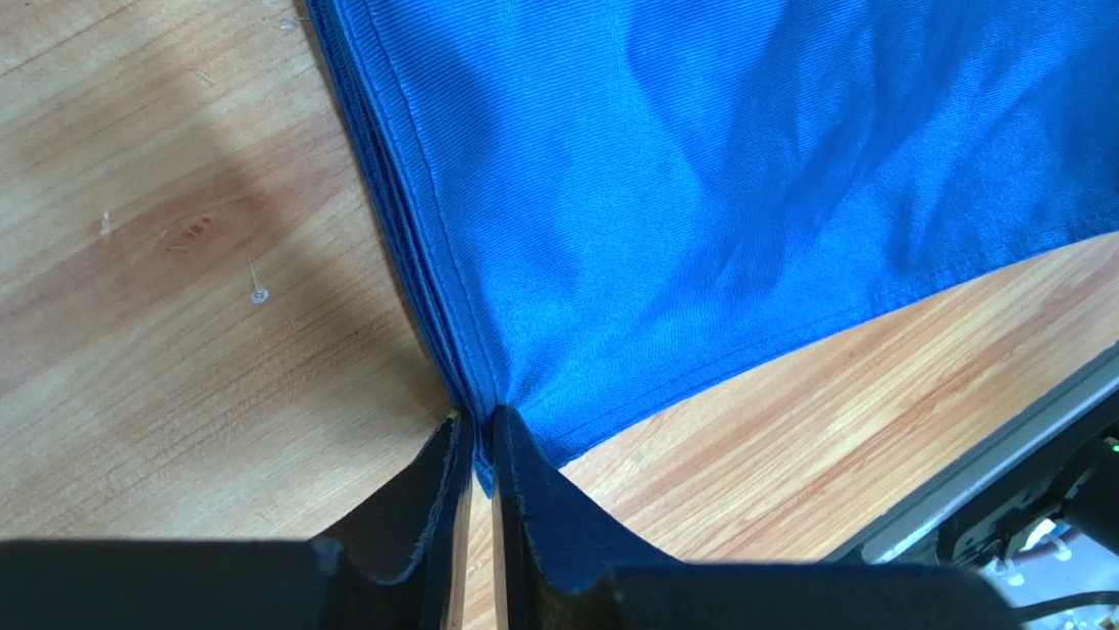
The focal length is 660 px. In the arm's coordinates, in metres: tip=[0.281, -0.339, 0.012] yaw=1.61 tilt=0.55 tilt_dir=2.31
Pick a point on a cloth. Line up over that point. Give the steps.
Cloth: pixel (699, 156)
Where the gripper would land: (471, 412)
Error right in the image ~ 0.053 m
Error up in the image ~ 0.054 m
Image right, in the arm's axes = (cos(yaw), sin(yaw)) = (cos(1.61), sin(1.61)) = (-0.039, 0.999)
Image up, in the arm's axes = (-sin(yaw), cos(yaw)) = (-0.999, -0.039)
Move = error right * image right + error up * image up = 0.053 * (-0.039, 0.999) + 0.054 * (-0.999, -0.039) = (-0.056, 0.051) m
Target = tip + move = (0.281, -0.339) + (-0.056, 0.051) = (0.225, -0.288) m
Length of the move = sqrt((-0.056)**2 + 0.051**2) = 0.076 m
Already lined up (within 0.02 m)? 0.076 >= 0.02, so no
